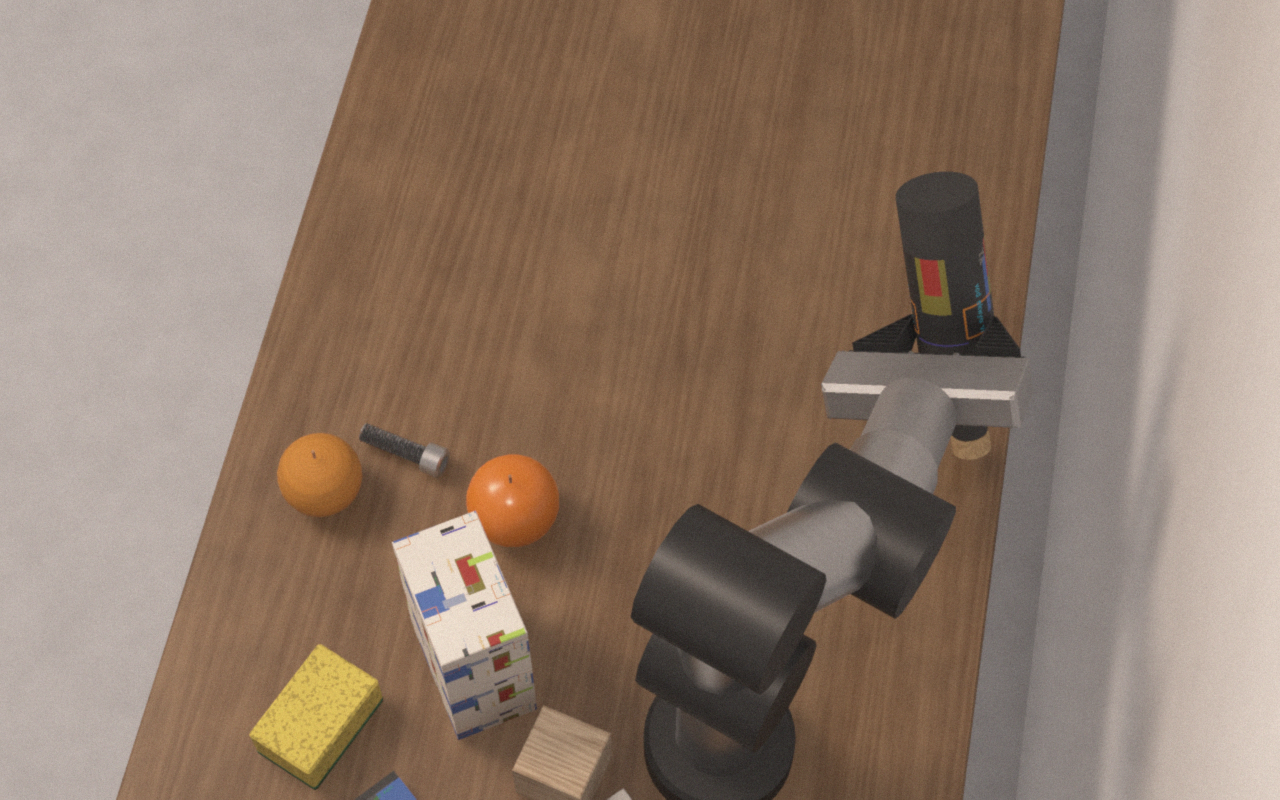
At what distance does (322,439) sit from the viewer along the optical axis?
1.67 metres

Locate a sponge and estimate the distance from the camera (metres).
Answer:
(317, 716), 1.576 metres

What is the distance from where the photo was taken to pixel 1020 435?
8.159ft

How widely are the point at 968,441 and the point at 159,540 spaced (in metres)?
1.10

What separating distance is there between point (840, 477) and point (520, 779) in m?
0.34

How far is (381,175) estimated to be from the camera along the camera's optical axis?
1.85 meters

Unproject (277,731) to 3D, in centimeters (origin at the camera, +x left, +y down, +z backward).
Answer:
(26.3, 24.1, -157.0)

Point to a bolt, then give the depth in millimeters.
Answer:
(408, 450), 1703 millimeters

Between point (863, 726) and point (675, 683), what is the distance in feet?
0.81

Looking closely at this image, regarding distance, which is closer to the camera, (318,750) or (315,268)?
(318,750)

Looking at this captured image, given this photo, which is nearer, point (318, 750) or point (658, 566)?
point (658, 566)

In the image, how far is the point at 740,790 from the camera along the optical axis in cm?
155.3

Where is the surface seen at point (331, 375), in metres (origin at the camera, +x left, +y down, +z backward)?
(0.251, -0.020, -1.755)

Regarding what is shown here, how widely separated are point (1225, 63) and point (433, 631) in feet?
2.51

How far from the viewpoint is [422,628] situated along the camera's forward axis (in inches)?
60.47

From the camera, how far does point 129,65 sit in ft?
8.98

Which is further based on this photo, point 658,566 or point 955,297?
point 955,297

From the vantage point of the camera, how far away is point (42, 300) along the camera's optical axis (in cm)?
257.5

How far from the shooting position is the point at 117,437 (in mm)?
2487
